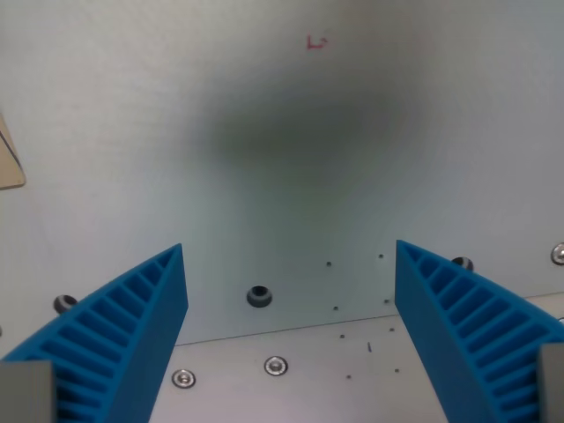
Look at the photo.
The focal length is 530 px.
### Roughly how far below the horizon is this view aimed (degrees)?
68

